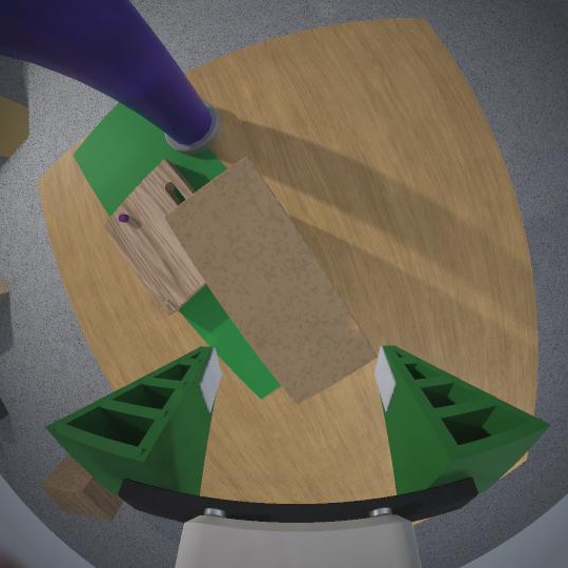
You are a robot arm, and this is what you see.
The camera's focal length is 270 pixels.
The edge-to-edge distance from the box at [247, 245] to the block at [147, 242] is 1.2 cm.
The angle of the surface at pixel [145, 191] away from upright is 90 deg.
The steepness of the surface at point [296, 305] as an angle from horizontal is 0 deg.
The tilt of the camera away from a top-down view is 9 deg.
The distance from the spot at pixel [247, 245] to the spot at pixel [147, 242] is 28.9 cm.
